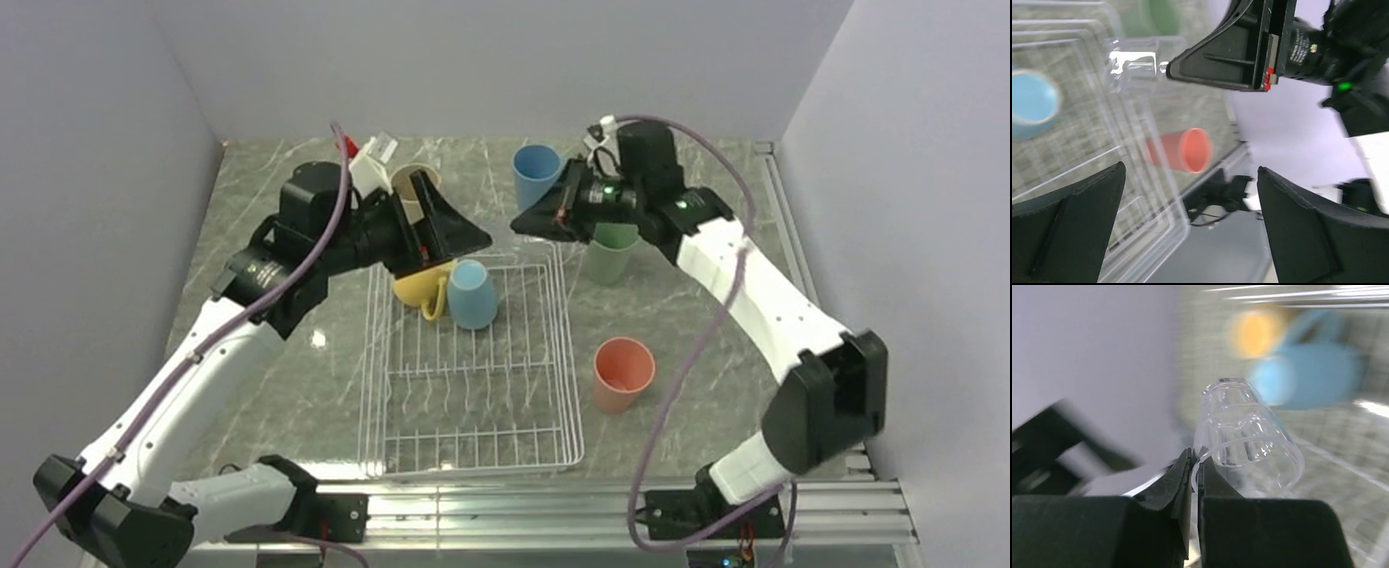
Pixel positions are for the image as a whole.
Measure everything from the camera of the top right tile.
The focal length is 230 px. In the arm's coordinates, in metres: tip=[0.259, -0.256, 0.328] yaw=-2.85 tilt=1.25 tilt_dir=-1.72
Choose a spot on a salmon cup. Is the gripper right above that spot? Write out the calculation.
Salmon cup: pixel (1188, 150)
Where the gripper would land: (1031, 172)
Error right in the picture ≈ 0.258 m
Error up in the picture ≈ 0.053 m
Picture right, in the arm's axes = (cos(yaw), sin(yaw)) = (cos(-2.85), sin(-2.85)) = (-0.958, -0.287)
Picture up, in the arm's axes = (-sin(yaw), cos(yaw)) = (0.287, -0.958)
Move = error right · picture right + error up · picture up = 0.258 · (-0.958, -0.287) + 0.053 · (0.287, -0.958) = (-0.232, -0.125) m
Goal = tip + move = (0.259, -0.256) + (-0.232, -0.125) = (0.027, -0.381) m
Length of the move = √((-0.232)² + (-0.125)²) = 0.264 m
Lined up (within 0.02 m)? 0.264 ≥ 0.02, so no
